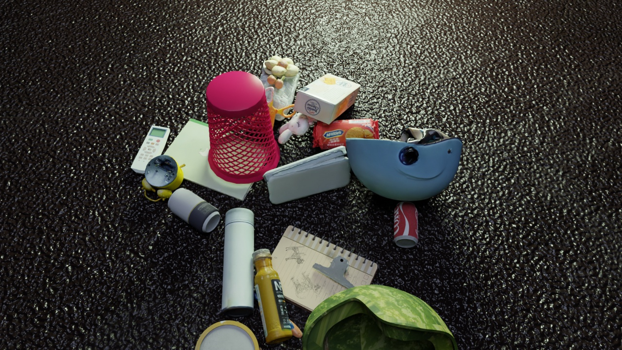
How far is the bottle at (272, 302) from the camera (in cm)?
91.1
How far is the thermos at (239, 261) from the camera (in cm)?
96.5
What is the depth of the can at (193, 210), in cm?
103.6
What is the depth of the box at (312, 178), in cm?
106.6
